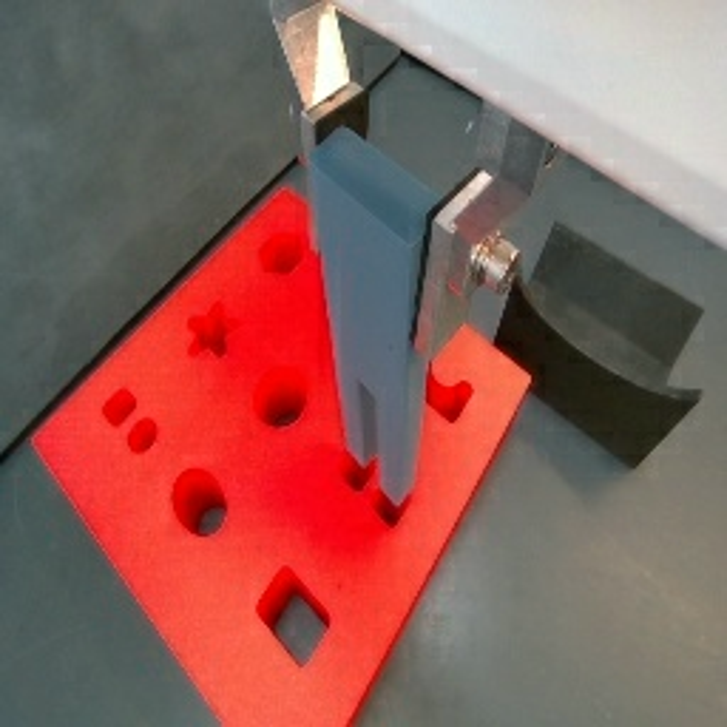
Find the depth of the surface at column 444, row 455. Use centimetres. Roughly 26.6 centimetres from the viewpoint.
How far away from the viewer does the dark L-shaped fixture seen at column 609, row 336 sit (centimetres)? Its depth is about 35.7 centimetres.
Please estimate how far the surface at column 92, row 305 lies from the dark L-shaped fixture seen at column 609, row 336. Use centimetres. ~41.4 centimetres
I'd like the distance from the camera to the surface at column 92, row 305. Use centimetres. 34.9 centimetres, roughly.
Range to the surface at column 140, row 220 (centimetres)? I'd estimate 36.8 centimetres.
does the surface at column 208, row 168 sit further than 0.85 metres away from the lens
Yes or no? No
